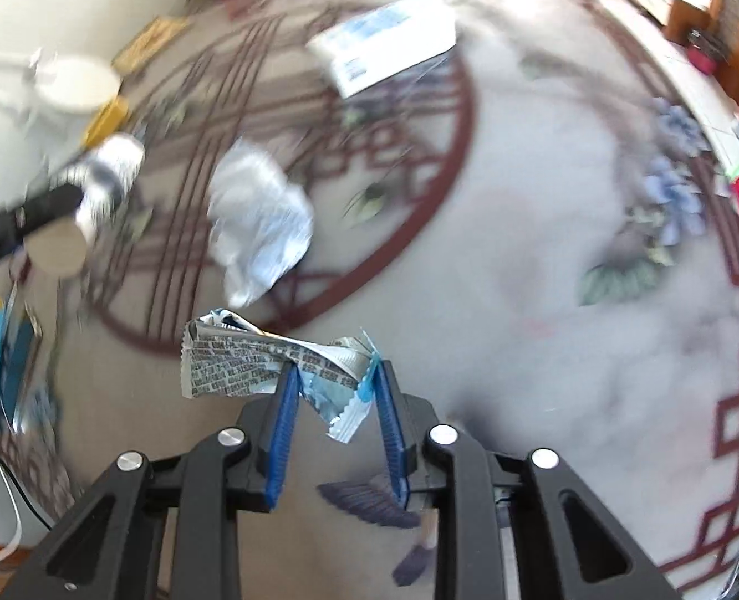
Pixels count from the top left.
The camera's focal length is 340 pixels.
Camera distance of the crumpled paper at [257, 226]?
Answer: 0.166 meters
Camera distance of the cup at [113, 171]?
Answer: 0.145 meters
Camera distance of the spot at pixel [250, 206]?
Answer: 0.164 meters
Camera distance of the spot at pixel [430, 419]?
Answer: 0.092 meters
Camera distance of the crinkled silver foil wrapper at [229, 365]?
Answer: 0.128 meters
Camera distance of the spot at pixel [455, 440]?
Answer: 0.078 meters
